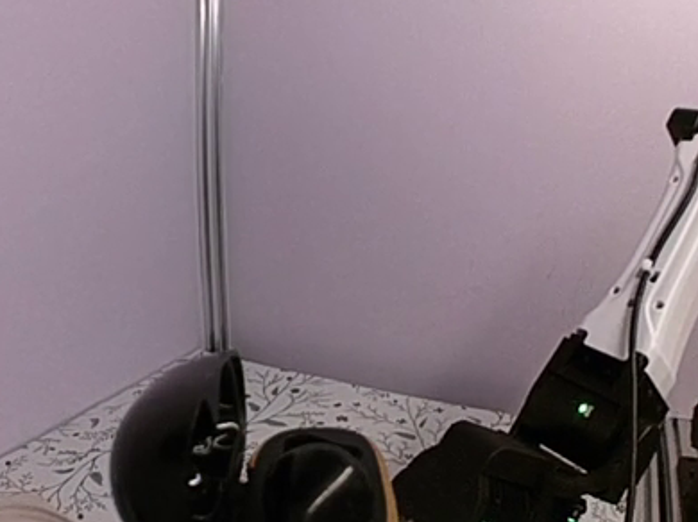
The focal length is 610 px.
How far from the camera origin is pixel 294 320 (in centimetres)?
98.1

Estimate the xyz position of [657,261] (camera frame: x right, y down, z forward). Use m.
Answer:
(0.197, 0.002, 0.356)

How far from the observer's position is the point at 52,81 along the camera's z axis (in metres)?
0.66

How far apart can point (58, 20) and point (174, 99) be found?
0.26 m

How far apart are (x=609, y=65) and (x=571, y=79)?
0.05 m

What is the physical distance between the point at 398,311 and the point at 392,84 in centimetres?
33.0

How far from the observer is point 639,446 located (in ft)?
1.03

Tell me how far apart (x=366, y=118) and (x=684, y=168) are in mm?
536

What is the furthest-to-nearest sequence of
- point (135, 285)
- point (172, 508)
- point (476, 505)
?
point (135, 285)
point (476, 505)
point (172, 508)

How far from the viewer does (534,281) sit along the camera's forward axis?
2.652 feet

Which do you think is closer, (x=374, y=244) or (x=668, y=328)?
(x=668, y=328)

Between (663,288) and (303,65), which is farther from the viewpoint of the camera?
(303,65)

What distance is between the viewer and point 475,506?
0.28 m

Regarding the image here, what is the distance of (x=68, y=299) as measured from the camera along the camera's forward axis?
73.8cm

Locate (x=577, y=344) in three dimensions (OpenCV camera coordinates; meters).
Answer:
(0.143, 0.052, 0.363)

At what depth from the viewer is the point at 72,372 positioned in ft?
2.49

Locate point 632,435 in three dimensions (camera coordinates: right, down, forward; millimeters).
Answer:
(162, 99, 314)

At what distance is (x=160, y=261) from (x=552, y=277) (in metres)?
0.57

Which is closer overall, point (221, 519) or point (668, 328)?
point (221, 519)

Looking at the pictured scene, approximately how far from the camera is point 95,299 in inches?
30.89

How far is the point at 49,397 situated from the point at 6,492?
16.4 cm

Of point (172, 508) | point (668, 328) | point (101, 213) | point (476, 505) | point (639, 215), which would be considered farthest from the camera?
point (101, 213)

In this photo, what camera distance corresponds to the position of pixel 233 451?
0.09m
